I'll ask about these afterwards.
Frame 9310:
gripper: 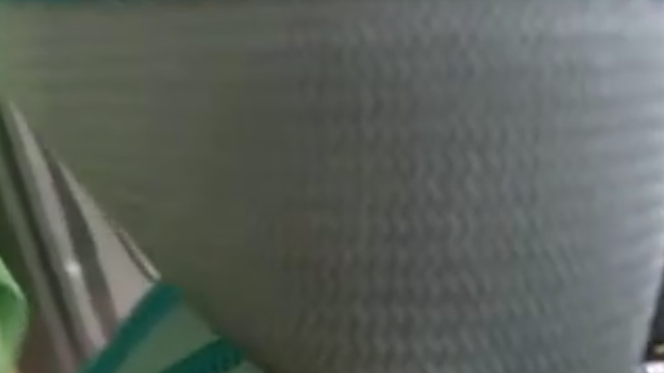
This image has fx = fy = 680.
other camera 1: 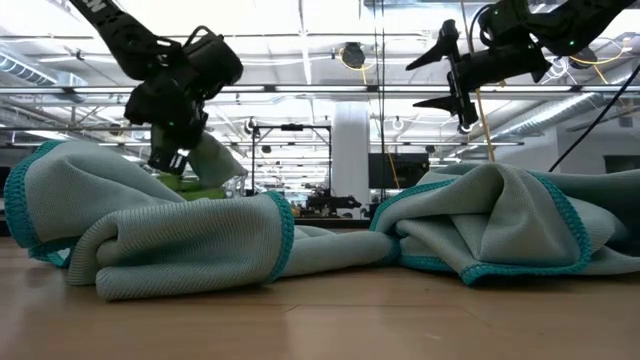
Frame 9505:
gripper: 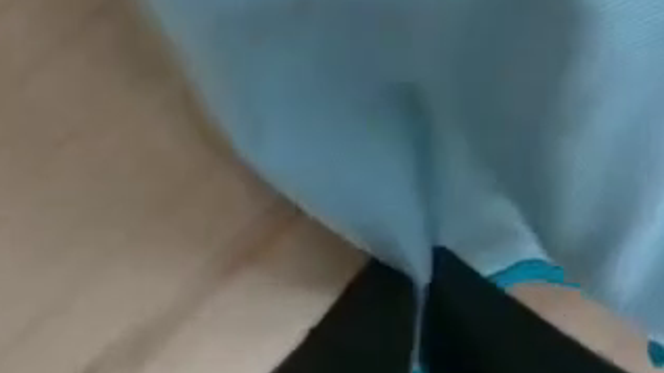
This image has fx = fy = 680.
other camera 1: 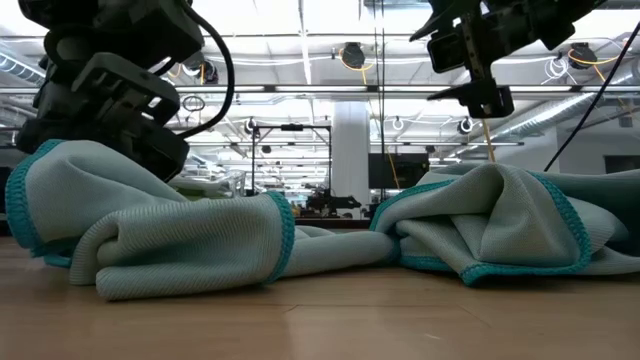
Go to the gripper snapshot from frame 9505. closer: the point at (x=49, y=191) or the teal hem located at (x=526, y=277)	point at (x=49, y=191)
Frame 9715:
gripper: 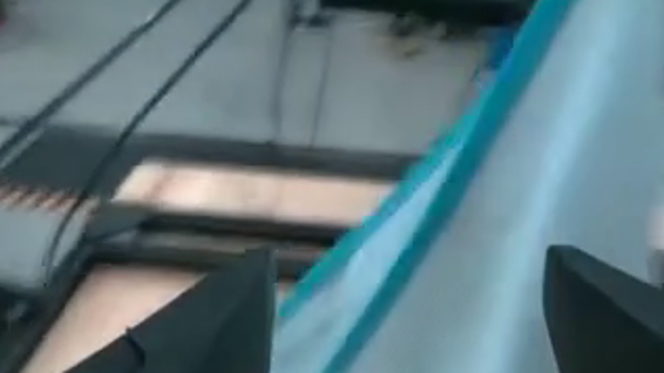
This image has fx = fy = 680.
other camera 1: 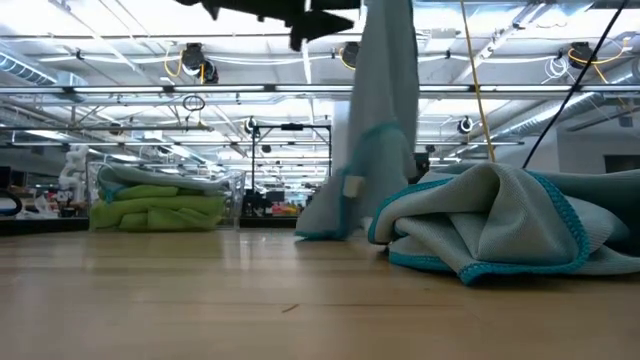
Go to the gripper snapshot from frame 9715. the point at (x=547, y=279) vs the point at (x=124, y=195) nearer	point at (x=547, y=279)
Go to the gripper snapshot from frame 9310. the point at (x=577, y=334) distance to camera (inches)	2.4
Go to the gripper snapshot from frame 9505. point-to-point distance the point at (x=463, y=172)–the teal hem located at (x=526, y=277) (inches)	1.2
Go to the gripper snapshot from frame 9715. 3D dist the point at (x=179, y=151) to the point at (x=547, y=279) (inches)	96.8
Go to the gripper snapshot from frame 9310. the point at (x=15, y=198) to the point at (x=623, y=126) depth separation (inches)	8.1
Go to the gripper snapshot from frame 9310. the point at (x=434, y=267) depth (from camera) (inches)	2.3
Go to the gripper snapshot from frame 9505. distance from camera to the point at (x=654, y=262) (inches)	4.0
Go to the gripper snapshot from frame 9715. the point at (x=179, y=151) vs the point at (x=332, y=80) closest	point at (x=179, y=151)
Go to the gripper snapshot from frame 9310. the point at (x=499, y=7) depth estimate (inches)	2.0
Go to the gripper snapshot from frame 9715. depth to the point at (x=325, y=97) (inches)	112.7
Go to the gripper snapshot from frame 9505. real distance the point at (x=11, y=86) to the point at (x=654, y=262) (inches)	3.6
